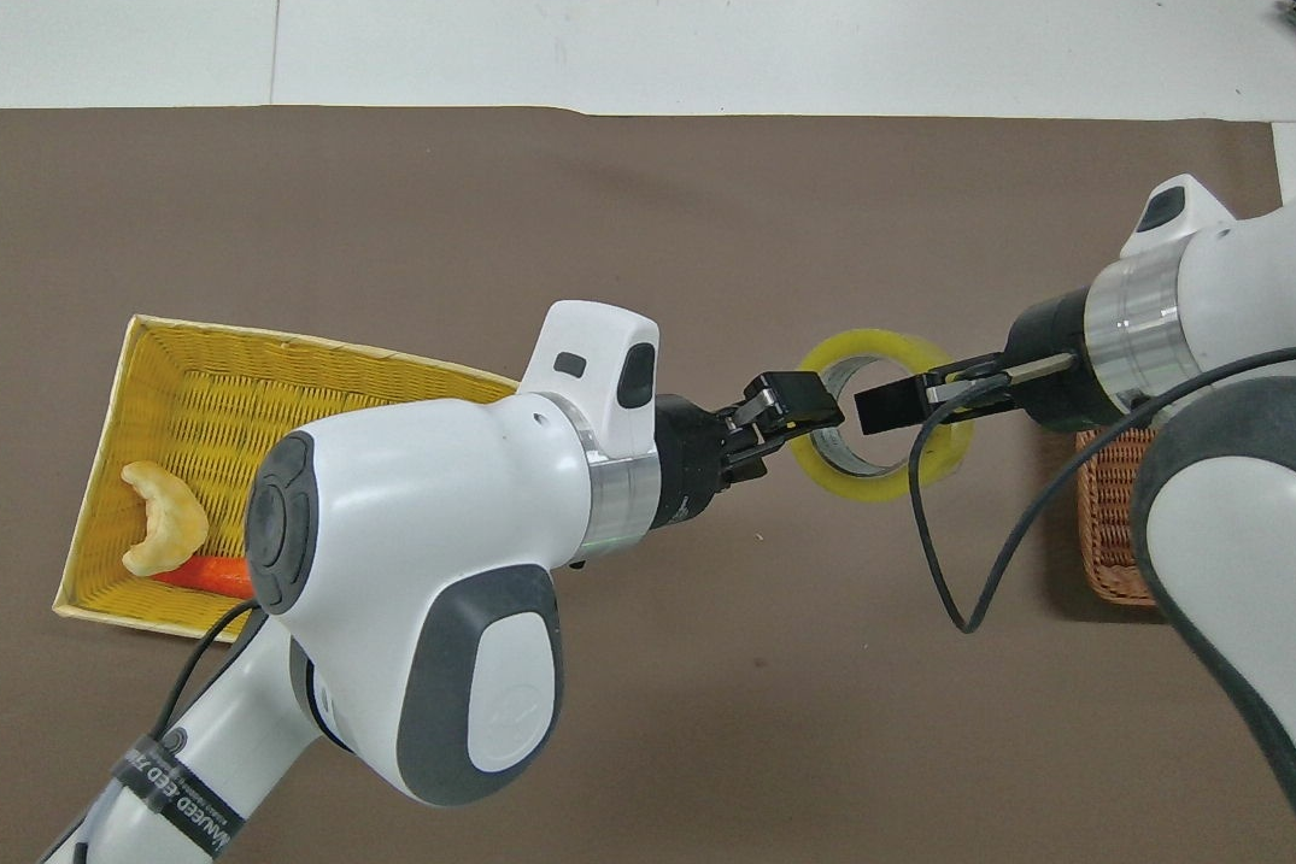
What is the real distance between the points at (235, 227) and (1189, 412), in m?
0.896
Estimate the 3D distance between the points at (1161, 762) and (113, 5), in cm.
141.0
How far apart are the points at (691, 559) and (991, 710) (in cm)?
34.3
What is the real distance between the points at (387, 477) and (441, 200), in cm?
66.2
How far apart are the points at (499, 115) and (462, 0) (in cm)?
15.2
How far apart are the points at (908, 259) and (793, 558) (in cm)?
35.5
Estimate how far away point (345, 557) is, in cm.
31.7
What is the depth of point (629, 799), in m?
0.826
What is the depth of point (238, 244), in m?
0.900
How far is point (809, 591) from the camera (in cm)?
85.9
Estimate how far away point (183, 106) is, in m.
0.929
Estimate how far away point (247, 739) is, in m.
0.411
